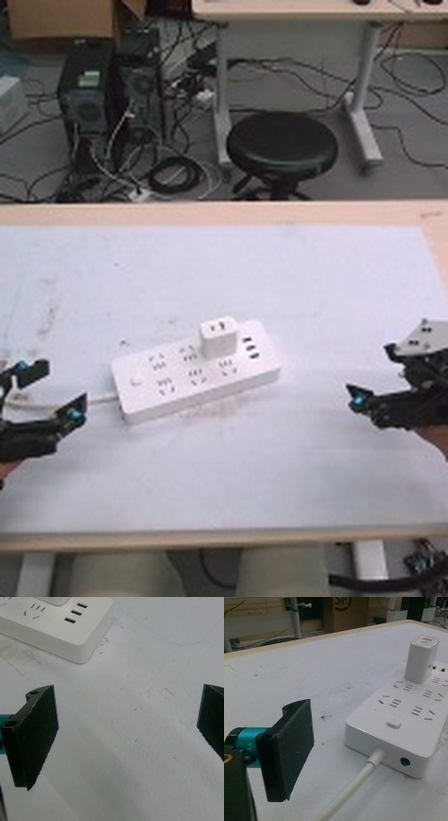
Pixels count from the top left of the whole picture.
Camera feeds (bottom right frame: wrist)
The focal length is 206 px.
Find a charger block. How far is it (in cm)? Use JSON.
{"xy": [421, 658], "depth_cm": 25.1}
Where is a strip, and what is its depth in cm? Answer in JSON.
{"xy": [410, 710], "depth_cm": 21.9}
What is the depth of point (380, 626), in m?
0.595
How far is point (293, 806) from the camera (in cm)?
15.9
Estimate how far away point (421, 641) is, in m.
0.256
